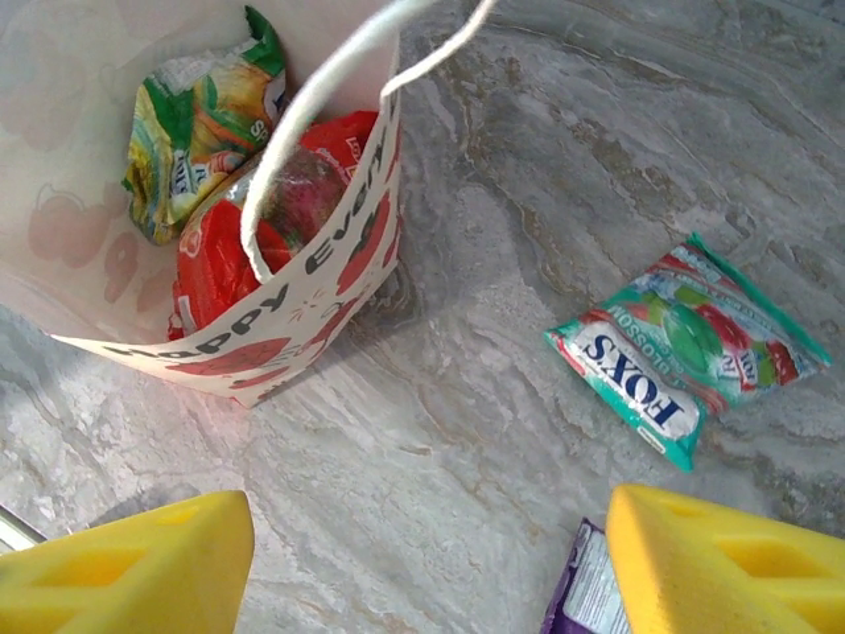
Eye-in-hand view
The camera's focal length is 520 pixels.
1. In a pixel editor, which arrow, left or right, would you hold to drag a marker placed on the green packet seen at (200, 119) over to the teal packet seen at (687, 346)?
Right
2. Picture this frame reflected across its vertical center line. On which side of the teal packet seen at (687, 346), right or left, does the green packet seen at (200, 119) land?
Right
